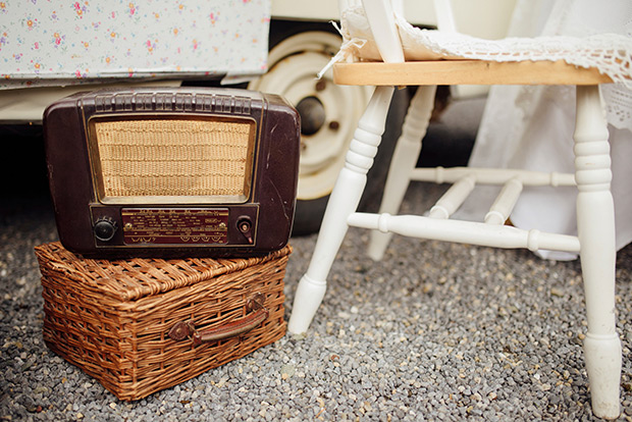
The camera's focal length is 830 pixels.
physically larger of the wooden chair seat at (x=466, y=72), the chair leg at (x=598, y=251): the chair leg
the wicker suitcase at (x=158, y=314) end-to-end length: 13.3 in
the chair leg at (x=598, y=251) - width: 1.8 in
max dimension of the chair stretcher rung at (x=465, y=231): 13.4 in
